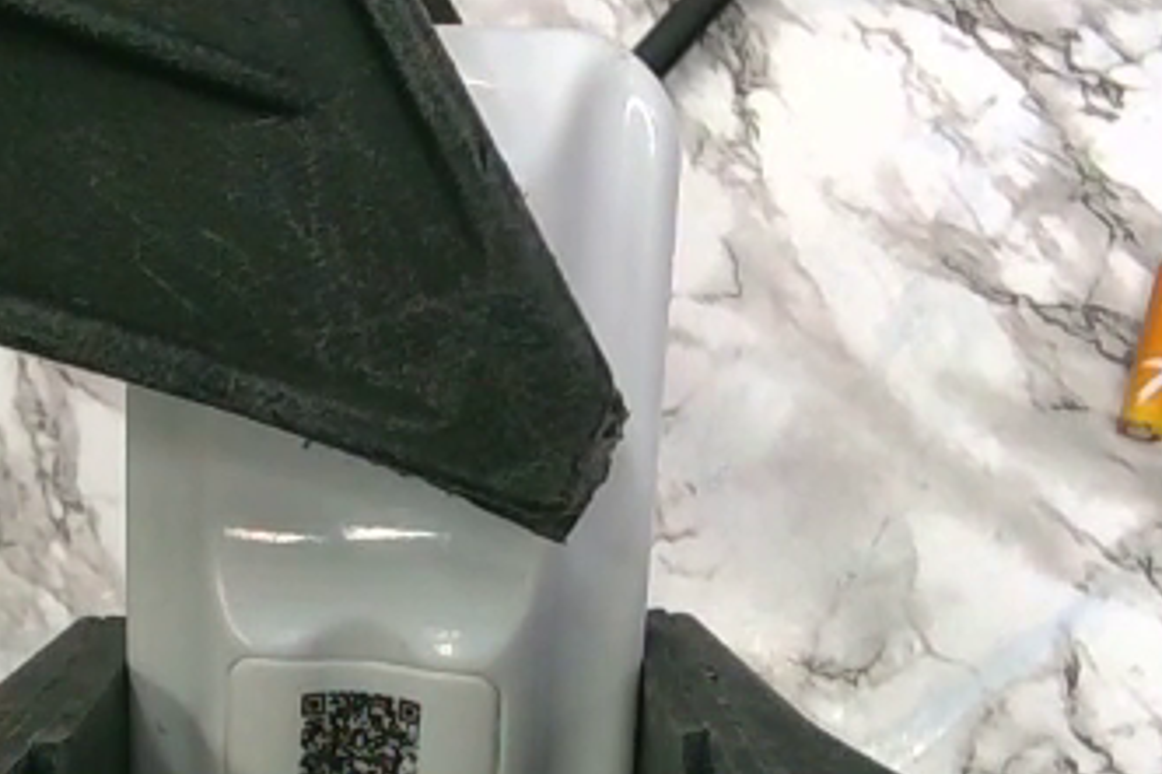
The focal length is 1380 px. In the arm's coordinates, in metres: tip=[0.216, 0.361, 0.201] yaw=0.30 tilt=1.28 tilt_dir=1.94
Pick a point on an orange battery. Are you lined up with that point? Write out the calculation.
Orange battery: at (1149, 411)
Where the gripper would land if lowered vertically: (390, 651)
Offset right in the image ≈ 0.129 m
Offset up in the image ≈ 0.091 m
Image right, in the arm's axes = (cos(yaw), sin(yaw)) = (cos(0.30), sin(0.30)) = (0.955, 0.296)
Image up, in the arm's axes = (-sin(yaw), cos(yaw)) = (-0.296, 0.955)
Move = offset right × image right + offset up × image up = 0.129 × (0.955, 0.296) + 0.091 × (-0.296, 0.955) = (0.096, 0.125) m
Goal = tip + move = (0.216, 0.361) + (0.096, 0.125) = (0.312, 0.486) m
Distance to move = √(0.096² + 0.125²) = 0.158 m
Lined up (within 0.02 m)? 0.158 ≥ 0.02, so no
